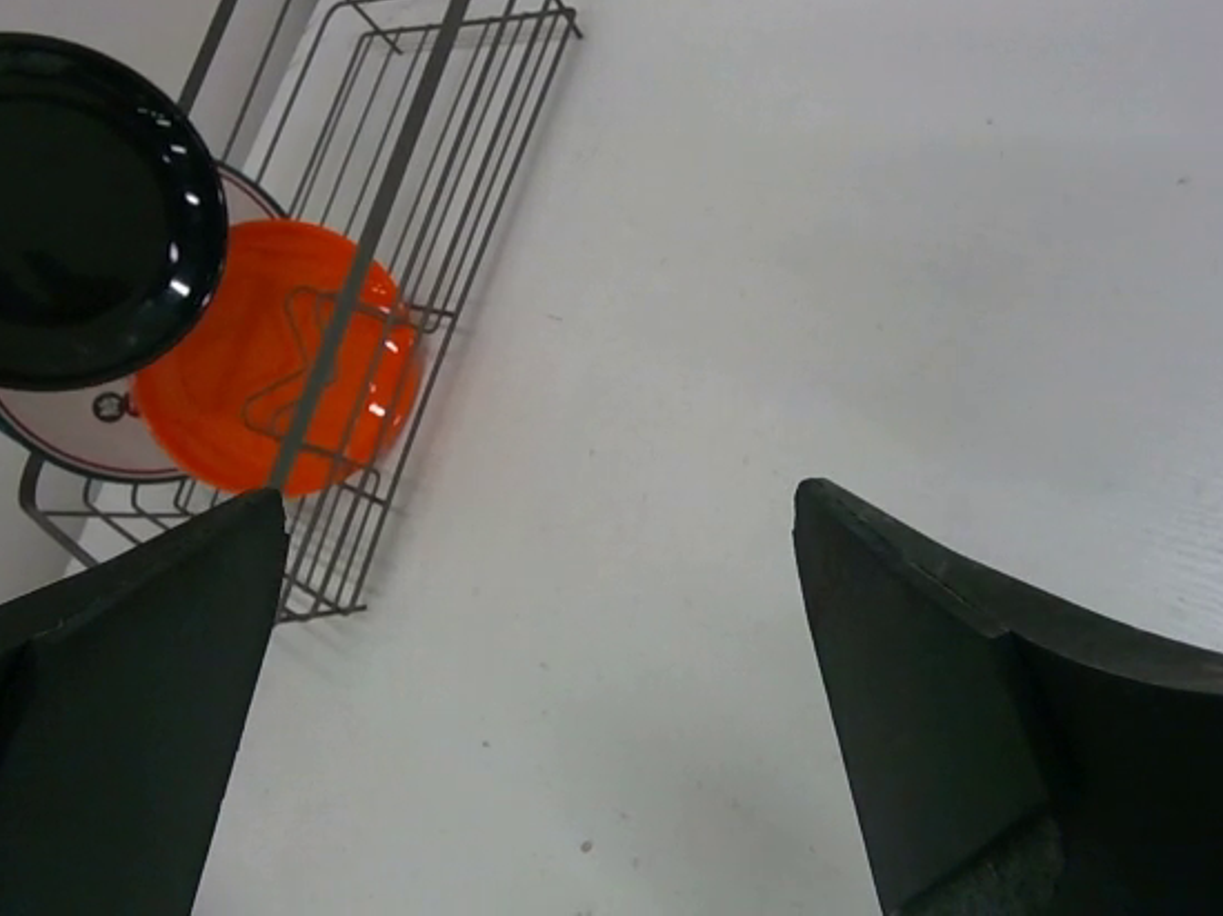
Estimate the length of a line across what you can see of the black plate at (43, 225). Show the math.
Actual size: about 14.6 cm
Opposite edges: (40, 38), (40, 387)
Size in pixels = 387 - 38 = 349 px
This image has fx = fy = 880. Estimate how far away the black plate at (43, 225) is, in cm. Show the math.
Distance from the camera = focal length * actual size / size in pixels = 880 * 14.6 / 349 = 36.8 cm
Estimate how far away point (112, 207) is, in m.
0.39
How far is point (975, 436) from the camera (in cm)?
32.4
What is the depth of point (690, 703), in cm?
35.9
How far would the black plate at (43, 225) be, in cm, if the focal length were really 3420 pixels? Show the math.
Distance from the camera = focal length * actual size / size in pixels = 3420 * 14.6 / 349 = 143.1 cm
